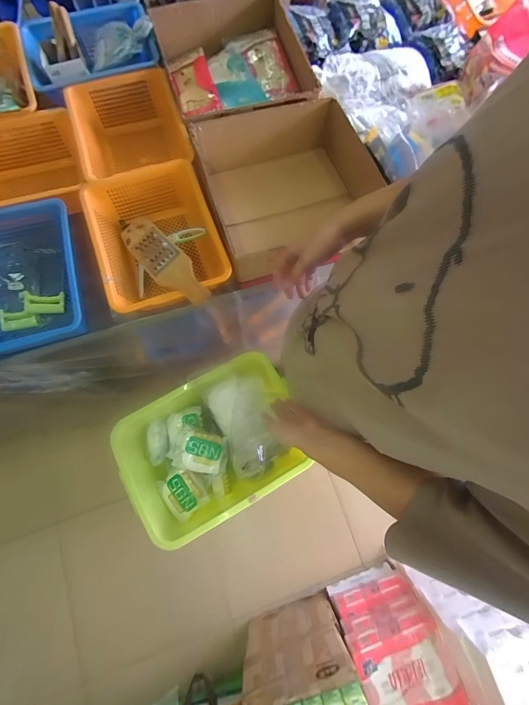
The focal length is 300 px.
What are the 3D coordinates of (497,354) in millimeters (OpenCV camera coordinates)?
(140, 1, 184)

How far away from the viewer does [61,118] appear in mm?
827

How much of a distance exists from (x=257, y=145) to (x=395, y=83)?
19.49 inches

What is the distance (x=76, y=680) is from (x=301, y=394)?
1446 mm

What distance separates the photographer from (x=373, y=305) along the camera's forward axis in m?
0.307

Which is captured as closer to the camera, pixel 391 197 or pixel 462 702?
pixel 391 197

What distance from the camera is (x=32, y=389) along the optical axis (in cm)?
88.6

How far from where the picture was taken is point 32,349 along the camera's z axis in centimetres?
73.9

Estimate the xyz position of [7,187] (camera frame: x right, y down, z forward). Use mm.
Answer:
(-758, -486, 897)

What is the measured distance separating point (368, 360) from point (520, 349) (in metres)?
0.149

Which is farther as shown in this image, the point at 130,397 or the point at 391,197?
the point at 130,397

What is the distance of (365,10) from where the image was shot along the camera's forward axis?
97.3 centimetres

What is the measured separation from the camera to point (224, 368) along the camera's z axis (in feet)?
2.946

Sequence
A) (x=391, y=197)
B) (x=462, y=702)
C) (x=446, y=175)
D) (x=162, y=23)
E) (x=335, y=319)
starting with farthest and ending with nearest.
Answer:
(x=162, y=23) > (x=462, y=702) > (x=391, y=197) > (x=335, y=319) > (x=446, y=175)

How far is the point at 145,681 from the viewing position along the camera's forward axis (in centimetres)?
111.3

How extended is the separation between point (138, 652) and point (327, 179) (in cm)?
182.5

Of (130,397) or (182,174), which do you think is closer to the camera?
(182,174)

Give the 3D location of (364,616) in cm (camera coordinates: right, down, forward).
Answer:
(33.7, 88.6, 102.1)

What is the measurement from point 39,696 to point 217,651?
0.632 metres

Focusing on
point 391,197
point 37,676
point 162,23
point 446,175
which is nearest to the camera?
point 446,175

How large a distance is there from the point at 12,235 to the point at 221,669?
1617 millimetres

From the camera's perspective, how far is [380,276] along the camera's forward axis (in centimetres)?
30.4

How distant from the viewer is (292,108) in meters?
0.799
